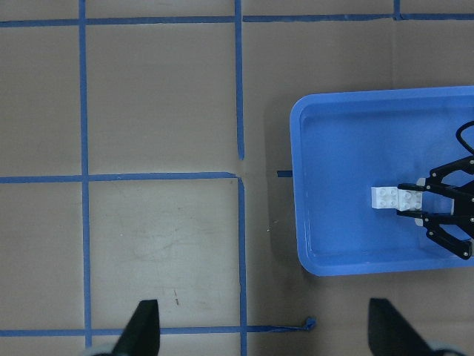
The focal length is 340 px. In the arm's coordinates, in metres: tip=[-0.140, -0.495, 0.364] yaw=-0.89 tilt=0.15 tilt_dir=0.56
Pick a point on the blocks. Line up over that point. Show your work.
Blocks: at (391, 198)
Going straight down, the gripper lands at: (245, 225)
Error right in the image ≈ 0.219 m
Error up in the image ≈ 0.038 m
Image right, in the arm's axes = (cos(yaw), sin(yaw)) = (cos(-0.89), sin(-0.89)) = (0.629, -0.777)
Image up, in the arm's axes = (-sin(yaw), cos(yaw)) = (0.777, 0.629)
Move = error right × image right + error up × image up = 0.219 × (0.629, -0.777) + 0.038 × (0.777, 0.629) = (0.167, -0.146) m
New position = tip + move = (-0.140, -0.495) + (0.167, -0.146) = (0.027, -0.641) m
Length of the move = √(0.167² + (-0.146)²) = 0.222 m
Already lined up (within 0.02 m)? 0.222 ≥ 0.02, so no
